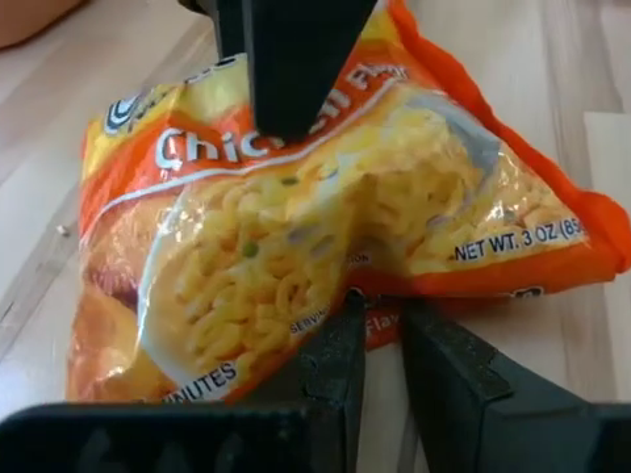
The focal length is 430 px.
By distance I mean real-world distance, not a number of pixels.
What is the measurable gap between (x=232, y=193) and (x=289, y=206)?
1.2 centimetres

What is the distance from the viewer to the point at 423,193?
0.088m

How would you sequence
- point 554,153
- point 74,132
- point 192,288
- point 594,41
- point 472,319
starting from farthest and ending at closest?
point 74,132, point 594,41, point 554,153, point 472,319, point 192,288

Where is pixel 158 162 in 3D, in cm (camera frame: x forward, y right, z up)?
(9.8, -3.5, 1.7)

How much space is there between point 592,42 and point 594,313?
0.412 feet

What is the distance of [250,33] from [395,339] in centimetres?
7.7

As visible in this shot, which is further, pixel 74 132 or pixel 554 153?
pixel 74 132

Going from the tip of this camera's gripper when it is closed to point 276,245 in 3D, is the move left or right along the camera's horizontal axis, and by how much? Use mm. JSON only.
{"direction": "left", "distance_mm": 25}

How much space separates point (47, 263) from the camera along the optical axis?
147mm

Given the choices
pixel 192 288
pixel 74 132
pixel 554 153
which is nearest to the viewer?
pixel 192 288

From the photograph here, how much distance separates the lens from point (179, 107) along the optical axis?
10.3 centimetres

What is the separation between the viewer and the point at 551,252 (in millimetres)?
89

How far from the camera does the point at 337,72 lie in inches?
3.37

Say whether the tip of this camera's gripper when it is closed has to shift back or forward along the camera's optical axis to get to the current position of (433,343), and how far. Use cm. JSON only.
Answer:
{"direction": "back", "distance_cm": 3.2}

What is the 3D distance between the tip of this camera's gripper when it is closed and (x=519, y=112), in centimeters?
9.6

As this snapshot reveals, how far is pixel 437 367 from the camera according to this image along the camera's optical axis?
7.5cm

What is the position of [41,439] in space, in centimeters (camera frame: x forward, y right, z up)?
(3.7, -2.3, -1.7)

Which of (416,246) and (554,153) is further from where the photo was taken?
(554,153)

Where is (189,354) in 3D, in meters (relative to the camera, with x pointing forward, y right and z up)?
(0.086, -0.025, -0.023)

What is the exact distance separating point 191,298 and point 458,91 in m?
0.086

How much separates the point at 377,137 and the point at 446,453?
2.46 inches

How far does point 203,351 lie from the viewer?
0.086 m

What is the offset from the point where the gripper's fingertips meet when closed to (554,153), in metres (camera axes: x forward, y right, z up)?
(0.028, 0.062, 0.048)

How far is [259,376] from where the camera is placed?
89mm

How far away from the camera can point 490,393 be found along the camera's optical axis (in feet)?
0.192

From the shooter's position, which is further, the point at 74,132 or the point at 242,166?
the point at 74,132
